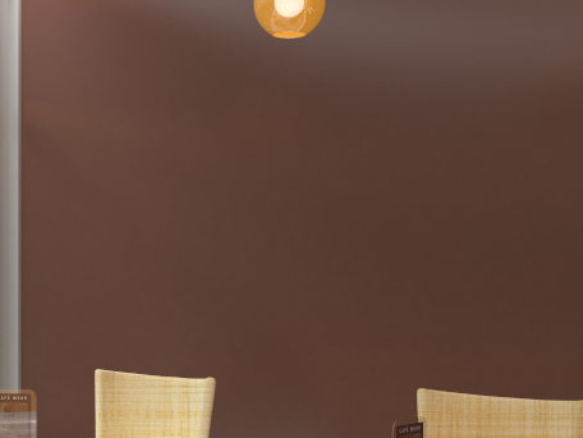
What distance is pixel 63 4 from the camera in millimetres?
7213

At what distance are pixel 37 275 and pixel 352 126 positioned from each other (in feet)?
7.70

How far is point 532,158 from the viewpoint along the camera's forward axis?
18.7 ft

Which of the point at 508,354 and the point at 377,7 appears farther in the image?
the point at 377,7

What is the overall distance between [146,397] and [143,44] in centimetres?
236

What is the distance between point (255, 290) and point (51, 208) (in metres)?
1.56

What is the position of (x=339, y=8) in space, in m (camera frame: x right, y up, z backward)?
(0.25, 1.14, -6.33)

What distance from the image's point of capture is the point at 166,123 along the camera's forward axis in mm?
6837

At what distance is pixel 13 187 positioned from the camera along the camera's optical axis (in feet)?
23.9

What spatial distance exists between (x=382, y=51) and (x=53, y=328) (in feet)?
8.95

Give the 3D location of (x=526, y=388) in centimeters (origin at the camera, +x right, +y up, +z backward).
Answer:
(114, -83, -567)

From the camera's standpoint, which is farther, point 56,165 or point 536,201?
point 56,165

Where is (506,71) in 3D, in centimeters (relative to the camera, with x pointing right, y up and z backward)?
(105, 72, -580)

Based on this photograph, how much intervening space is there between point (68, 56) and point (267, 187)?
1.68 metres

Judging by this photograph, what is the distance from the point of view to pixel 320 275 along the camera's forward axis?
20.7 feet

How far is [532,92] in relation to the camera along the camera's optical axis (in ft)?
18.8

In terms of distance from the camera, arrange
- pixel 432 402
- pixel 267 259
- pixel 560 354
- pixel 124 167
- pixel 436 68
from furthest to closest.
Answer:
pixel 124 167, pixel 267 259, pixel 436 68, pixel 560 354, pixel 432 402

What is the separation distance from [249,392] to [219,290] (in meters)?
0.62

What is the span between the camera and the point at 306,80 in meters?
6.41

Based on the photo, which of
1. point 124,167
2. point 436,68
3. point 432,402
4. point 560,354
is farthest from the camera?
point 124,167

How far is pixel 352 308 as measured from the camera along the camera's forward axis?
621 centimetres

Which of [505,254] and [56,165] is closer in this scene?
[505,254]

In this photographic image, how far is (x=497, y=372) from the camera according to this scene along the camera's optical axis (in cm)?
576
